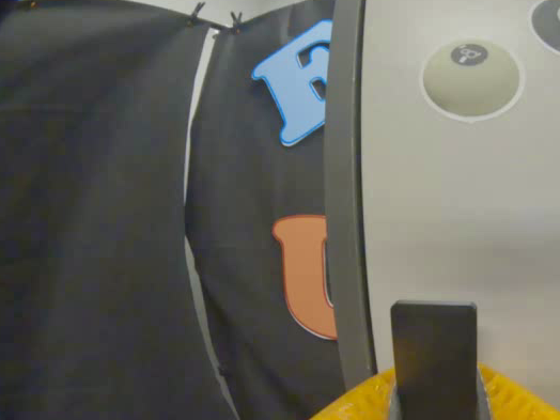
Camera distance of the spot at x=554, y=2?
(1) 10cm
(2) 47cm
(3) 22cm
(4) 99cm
(1)
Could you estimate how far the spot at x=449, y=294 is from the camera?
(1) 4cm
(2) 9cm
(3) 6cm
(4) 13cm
(4)
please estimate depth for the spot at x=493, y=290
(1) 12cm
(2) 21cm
(1)
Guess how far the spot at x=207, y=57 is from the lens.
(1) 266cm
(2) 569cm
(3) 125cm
(3)
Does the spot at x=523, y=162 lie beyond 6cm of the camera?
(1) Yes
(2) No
(1)
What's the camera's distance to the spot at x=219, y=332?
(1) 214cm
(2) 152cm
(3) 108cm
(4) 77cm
(3)
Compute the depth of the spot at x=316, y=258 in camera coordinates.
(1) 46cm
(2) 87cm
(2)
